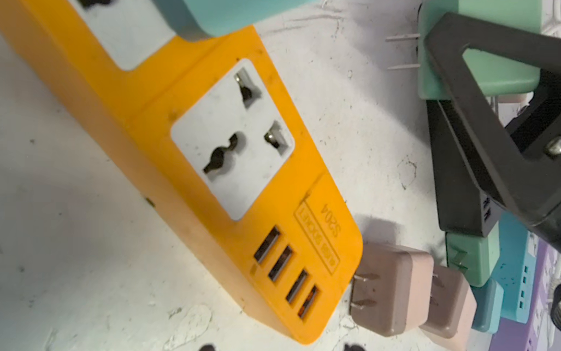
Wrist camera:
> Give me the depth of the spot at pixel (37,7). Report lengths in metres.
0.074 metres
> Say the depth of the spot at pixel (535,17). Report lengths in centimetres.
15.2 centimetres
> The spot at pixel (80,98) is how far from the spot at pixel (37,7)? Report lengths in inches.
0.9 inches
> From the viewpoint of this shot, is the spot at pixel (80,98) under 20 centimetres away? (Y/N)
Y
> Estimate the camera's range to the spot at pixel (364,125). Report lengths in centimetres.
20.6 centimetres
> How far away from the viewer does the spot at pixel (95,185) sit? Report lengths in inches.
4.5 inches
